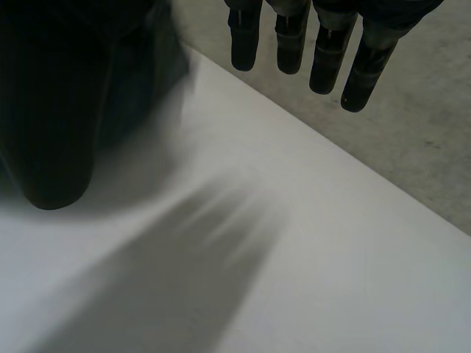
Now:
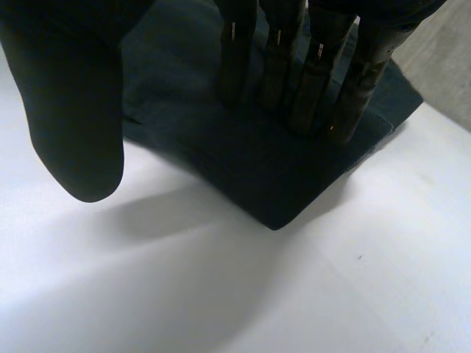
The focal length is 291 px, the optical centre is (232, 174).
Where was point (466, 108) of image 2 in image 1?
[296, 102]
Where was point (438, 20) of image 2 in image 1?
[266, 31]
